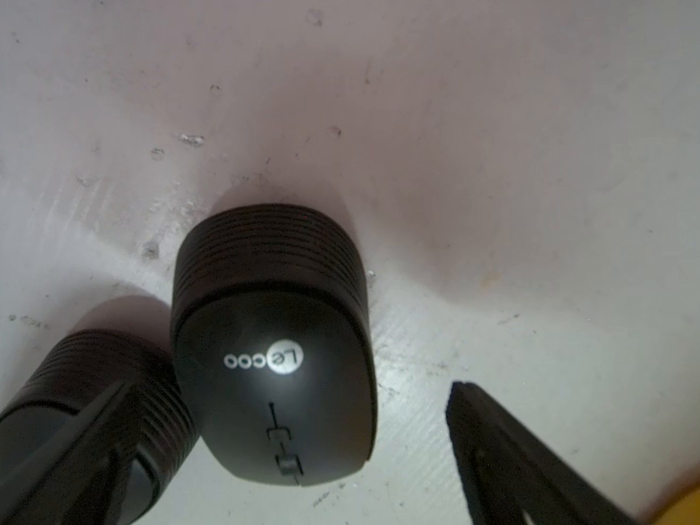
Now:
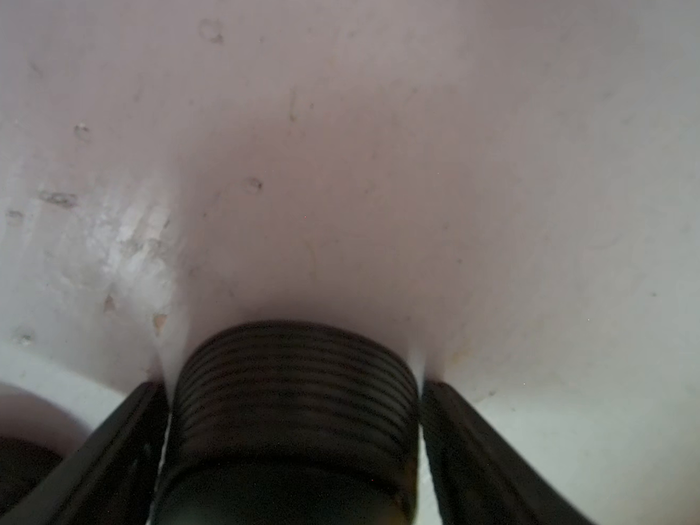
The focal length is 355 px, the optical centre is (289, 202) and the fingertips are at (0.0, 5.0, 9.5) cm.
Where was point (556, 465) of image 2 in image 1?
[572, 387]
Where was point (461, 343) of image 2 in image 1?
[490, 269]
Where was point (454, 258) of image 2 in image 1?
[486, 195]
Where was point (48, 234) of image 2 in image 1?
[180, 167]
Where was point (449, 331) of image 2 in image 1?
[481, 258]
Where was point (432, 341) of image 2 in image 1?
[467, 266]
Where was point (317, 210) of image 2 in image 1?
[381, 153]
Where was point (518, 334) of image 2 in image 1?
[537, 263]
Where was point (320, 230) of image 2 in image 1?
[382, 168]
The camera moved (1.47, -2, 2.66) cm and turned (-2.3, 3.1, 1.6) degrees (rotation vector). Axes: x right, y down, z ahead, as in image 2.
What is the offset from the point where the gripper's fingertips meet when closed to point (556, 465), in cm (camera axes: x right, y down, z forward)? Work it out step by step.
Same point in image 1: (572, 387)
Lens distortion: small
Without the rotation = (572, 387) rotated by (2.3, -3.1, -1.6) degrees = (541, 355)
Disparity in y = 355 − 465 = -110 px
Pixels from centre = 355 − 202 = 153 px
Depth = (focal length × move down − pixels from centre × move ahead) / disparity = (355 × (-2) − 153 × 2.66) / (-110) = (-710 − 406.98) / (-110) = -1116.98 / (-110) = 10.2 cm
Right of the camera ≈ 7.7 cm
Down from the camera ≈ 7.1 cm
Offset = (right, down, depth) − fingertips = (7.7, 7.1, 10.2) − (0.0, 5.0, 9.5) = (7.7, 2.1, 0.7) cm
Between the fingers? no
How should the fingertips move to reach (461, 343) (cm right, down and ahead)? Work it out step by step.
Same point in image 1: (490, 269)
Lens distortion: small
Without the rotation = (490, 269) rotated by (2.3, -3.1, -1.6) degrees = (466, 247)
Disparity in y = 247 − 343 = -96 px
Pixels from centre = 247 − 202 = 45 px
Depth = (focal length × move down − pixels from centre × move ahead) / disparity = (355 × (-2) − 45 × 2.66) / (-96) = (-710 − 119.7) / (-96) = -829.7 / (-96) = 8.6 cm
Right of the camera ≈ 4.2 cm
Down from the camera ≈ 3.2 cm
Offset = (right, down, depth) − fingertips = (4.2, 3.2, 8.6) − (0.0, 5.0, 9.5) = (4.2, -1.8, -0.9) cm
Between the fingers? no
